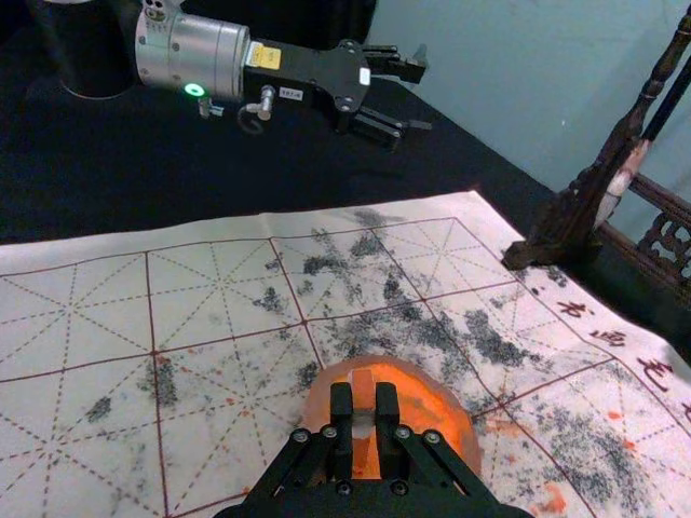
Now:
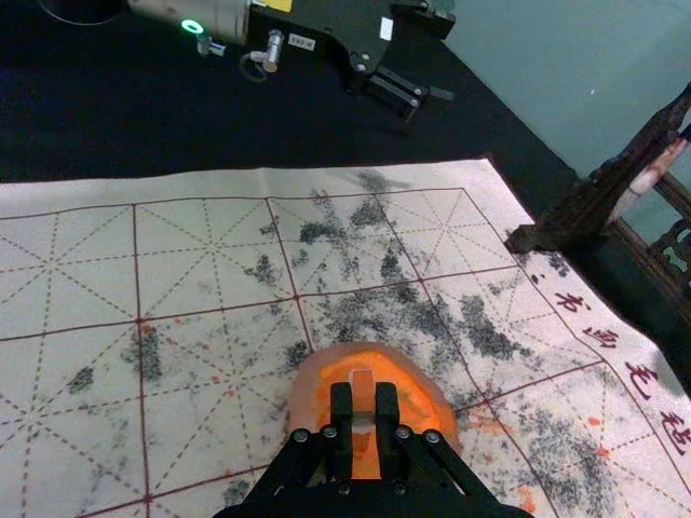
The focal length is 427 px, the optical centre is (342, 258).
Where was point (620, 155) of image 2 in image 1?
[593, 165]
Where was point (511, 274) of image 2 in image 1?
[511, 289]
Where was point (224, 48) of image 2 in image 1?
[222, 108]
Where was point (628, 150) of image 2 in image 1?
[600, 159]
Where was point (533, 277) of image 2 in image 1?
[534, 290]
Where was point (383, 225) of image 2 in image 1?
[382, 254]
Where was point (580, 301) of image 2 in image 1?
[583, 308]
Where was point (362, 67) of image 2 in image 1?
[346, 108]
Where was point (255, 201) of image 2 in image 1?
[259, 241]
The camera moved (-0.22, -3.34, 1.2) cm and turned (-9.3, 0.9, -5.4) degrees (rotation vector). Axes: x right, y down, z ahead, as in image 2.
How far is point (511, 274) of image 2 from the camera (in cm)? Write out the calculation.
Match in image 1: (511, 289)
Lens distortion: small
With the camera's turn undone = (511, 289) rotated by (9.3, -0.9, 5.4) degrees = (503, 235)
Parallax in y = 235 − 274 = -39 px
Pixels from centre = 235 − 258 = -23 px
Depth = (focal length × move down − pixels from centre × move ahead) ÷ parallax = (427 × (-3.34) − (-23) × 1.2) ÷ (-39) = (-1426.18 − (-27.6)) ÷ (-39) = -1398.58 ÷ (-39) = 35.9 cm
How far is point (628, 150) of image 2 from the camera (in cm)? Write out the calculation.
Match in image 1: (600, 159)
Lens distortion: small
With the camera's turn undone = (600, 159) rotated by (9.3, -0.9, 5.4) degrees = (615, 110)
Parallax in y = 110 − 150 = -40 px
Pixels from centre = 110 − 258 = -148 px
Depth = (focal length × move down − pixels from centre × move ahead) ÷ parallax = (427 × (-3.34) − (-148) × 1.2) ÷ (-40) = (-1426.18 − (-177.6)) ÷ (-40) = -1248.58 ÷ (-40) = 31.2 cm
